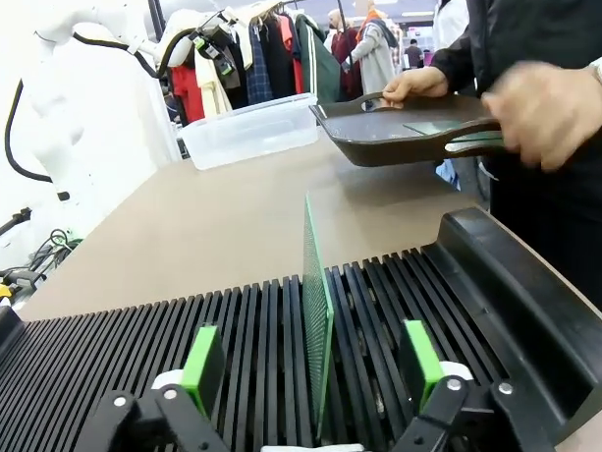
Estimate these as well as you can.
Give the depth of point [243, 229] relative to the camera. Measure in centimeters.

41.0 cm

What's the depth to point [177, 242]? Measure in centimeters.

41.8 cm

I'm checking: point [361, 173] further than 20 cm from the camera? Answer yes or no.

Yes

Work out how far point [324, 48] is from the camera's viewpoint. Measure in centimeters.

175.9 cm

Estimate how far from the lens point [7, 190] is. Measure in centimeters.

118.5 cm

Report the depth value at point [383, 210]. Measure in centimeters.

37.2 cm

